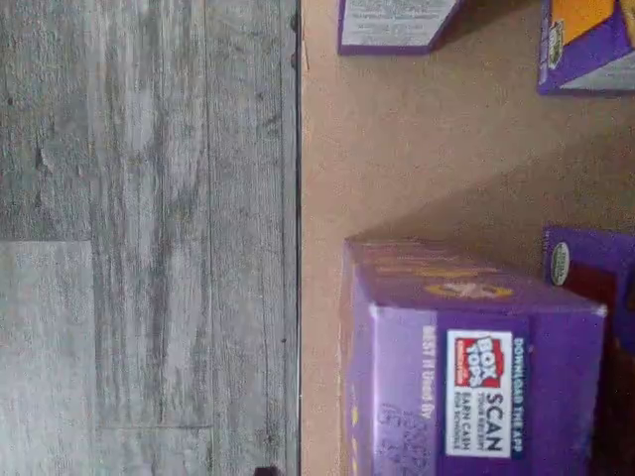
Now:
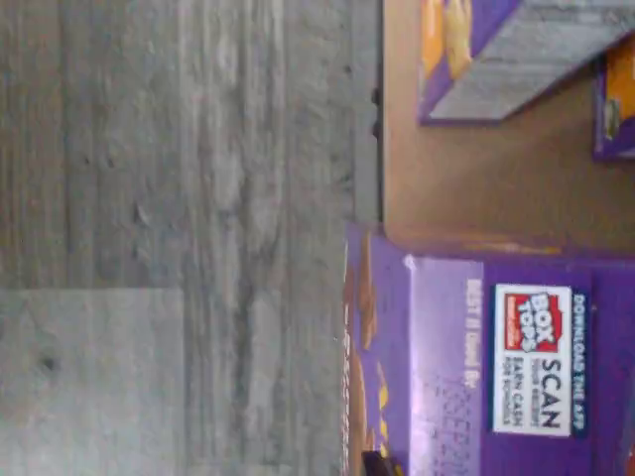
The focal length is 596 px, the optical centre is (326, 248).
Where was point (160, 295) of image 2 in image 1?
[66, 247]
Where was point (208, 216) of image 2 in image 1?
[119, 160]
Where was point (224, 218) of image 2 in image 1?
[137, 163]
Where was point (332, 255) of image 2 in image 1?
[257, 204]
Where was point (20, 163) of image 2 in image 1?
out of view
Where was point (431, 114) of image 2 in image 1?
[343, 35]
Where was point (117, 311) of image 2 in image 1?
[20, 265]
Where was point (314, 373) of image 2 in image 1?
[237, 332]
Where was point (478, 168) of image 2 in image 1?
[404, 102]
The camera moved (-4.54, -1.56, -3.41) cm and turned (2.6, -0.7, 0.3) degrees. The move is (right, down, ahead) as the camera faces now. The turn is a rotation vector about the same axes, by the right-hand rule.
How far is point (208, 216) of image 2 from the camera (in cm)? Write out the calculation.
In image 1: (119, 160)
Lens distortion: small
Without the rotation = (119, 160) rotated by (-2.6, 0.7, -0.3) degrees = (128, 189)
Shift in x = 128 − 208 = -80 px
Pixels from centre = 128 − 326 = -198 px
Depth = (focal length × move right − pixels from centre × move ahead) / shift = (596 × (-4.54) − (-198) × (-3.41)) / (-80) = (-2705.84 − 675.18) / (-80) = -3381.02 / (-80) = 42.3 cm
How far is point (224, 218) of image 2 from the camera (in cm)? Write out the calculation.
In image 1: (137, 163)
Lens distortion: small
Without the rotation = (137, 163) rotated by (-2.6, 0.7, -0.3) degrees = (146, 192)
Shift in x = 146 − 224 = -78 px
Pixels from centre = 146 − 326 = -180 px
Depth = (focal length × move right − pixels from centre × move ahead) / shift = (596 × (-4.54) − (-180) × (-3.41)) / (-78) = (-2705.84 − 613.8) / (-78) = -3319.64 / (-78) = 42.6 cm
